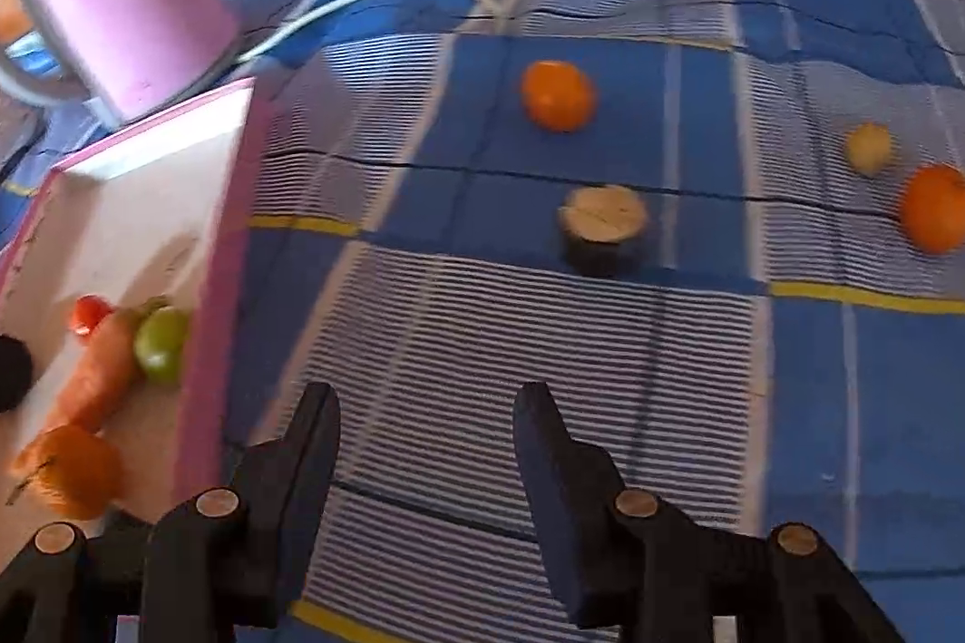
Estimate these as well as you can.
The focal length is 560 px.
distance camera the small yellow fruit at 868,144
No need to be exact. About 0.19 m
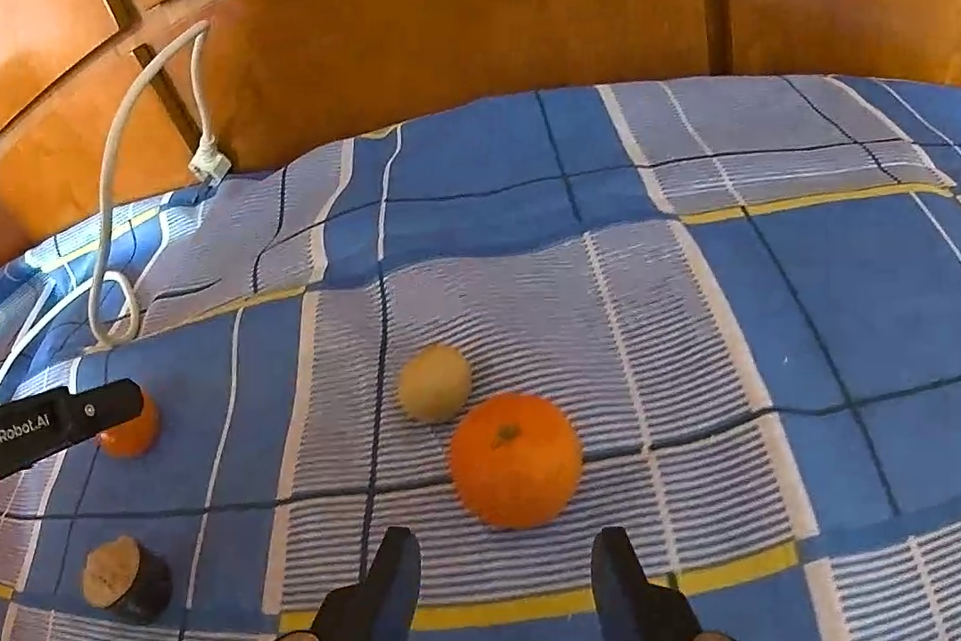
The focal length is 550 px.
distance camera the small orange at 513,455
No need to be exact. About 0.15 m
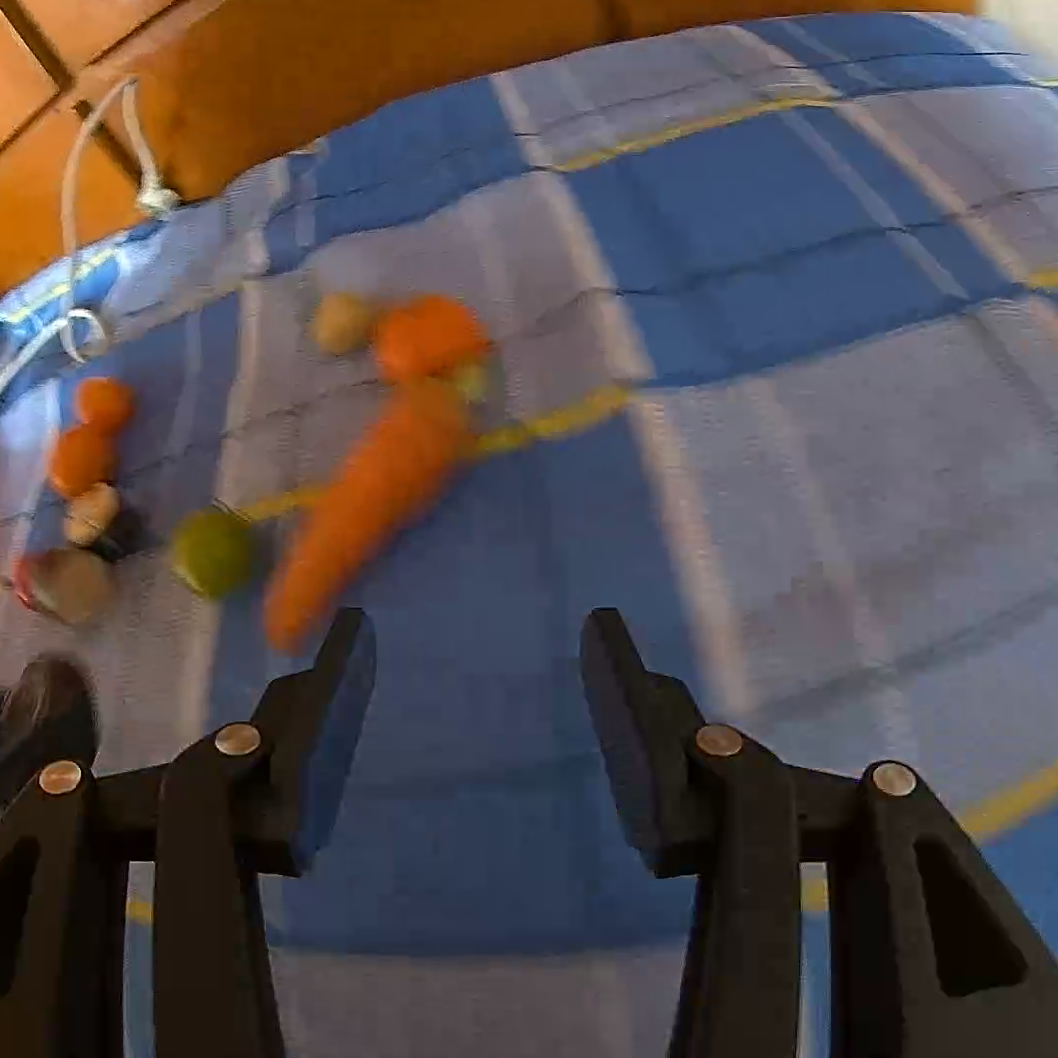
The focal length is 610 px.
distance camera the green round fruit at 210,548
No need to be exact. About 0.19 m
